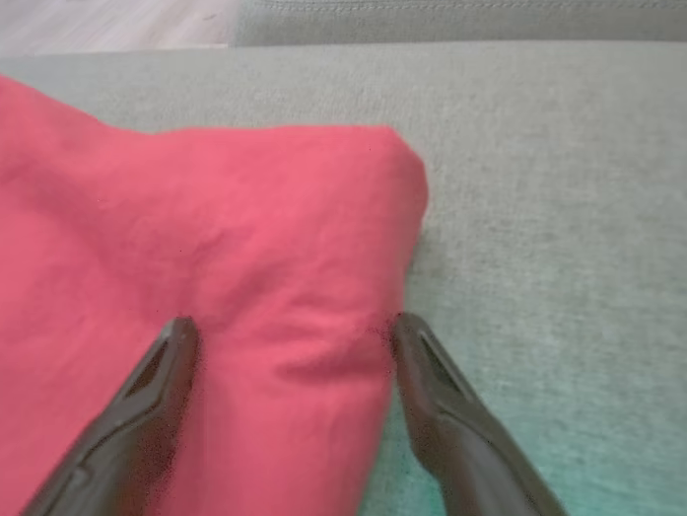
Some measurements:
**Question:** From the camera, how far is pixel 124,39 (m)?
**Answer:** 1.202 m.

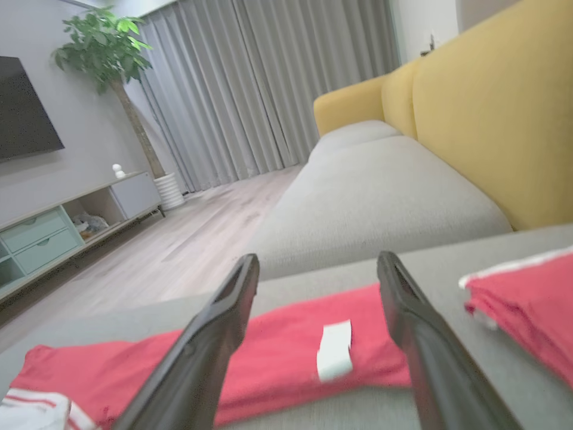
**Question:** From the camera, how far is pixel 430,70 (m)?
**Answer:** 1.053 m.

